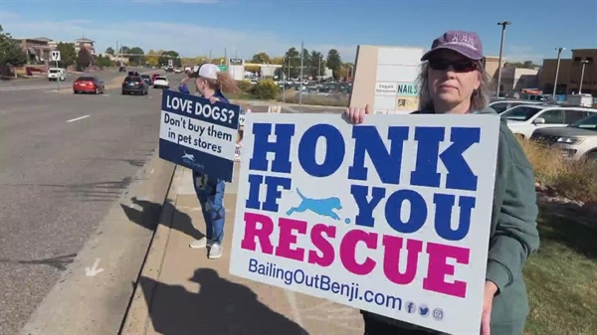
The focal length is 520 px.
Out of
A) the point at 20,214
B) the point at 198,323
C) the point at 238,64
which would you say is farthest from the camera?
the point at 238,64

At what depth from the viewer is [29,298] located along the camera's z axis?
4113 mm

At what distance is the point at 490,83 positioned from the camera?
78.4 inches

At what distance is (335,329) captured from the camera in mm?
3598

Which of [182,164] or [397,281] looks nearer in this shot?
[397,281]

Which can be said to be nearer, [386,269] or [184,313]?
[386,269]

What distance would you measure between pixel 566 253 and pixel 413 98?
24.8 ft

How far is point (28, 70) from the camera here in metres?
75.2

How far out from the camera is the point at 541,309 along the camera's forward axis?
3.95m

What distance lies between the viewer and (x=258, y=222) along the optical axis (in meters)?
2.24

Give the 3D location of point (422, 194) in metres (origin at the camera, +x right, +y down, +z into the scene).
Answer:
(0.44, 0.10, 1.85)

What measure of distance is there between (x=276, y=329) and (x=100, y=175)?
20.6 feet

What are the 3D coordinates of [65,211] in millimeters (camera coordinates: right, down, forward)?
(-2946, 553, 6586)

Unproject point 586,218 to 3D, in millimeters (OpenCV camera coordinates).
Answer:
(3972, 700, 7191)

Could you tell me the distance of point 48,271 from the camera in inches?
184

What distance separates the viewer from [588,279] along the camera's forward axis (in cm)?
469

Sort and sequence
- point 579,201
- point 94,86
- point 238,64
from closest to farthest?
1. point 579,201
2. point 94,86
3. point 238,64

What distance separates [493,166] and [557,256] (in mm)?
4263

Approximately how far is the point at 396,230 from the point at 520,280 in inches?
17.7

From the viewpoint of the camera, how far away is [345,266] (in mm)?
2045

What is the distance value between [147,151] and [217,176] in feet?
25.4

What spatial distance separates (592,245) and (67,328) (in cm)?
540

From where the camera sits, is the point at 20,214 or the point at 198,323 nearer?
the point at 198,323
